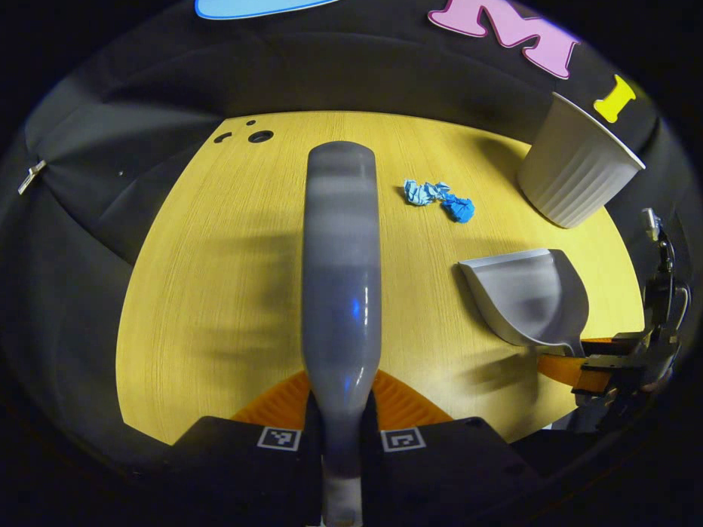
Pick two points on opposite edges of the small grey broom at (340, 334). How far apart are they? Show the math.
Real size ≈ 3.7 cm
Edges: (302, 334), (381, 334)
Apparent size = 381 - 302 = 79 px
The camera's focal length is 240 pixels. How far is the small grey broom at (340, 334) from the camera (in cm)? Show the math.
Distance = focal length · real size / apparent size = 240 · 3.7 / 79 = 11.2 cm
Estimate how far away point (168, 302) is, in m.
0.240
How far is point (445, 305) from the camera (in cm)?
25.8
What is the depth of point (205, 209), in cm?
31.5
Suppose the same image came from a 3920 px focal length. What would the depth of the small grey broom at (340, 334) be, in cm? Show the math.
Distance = focal length · real size / apparent size = 3920 · 3.7 / 79 = 183.6 cm
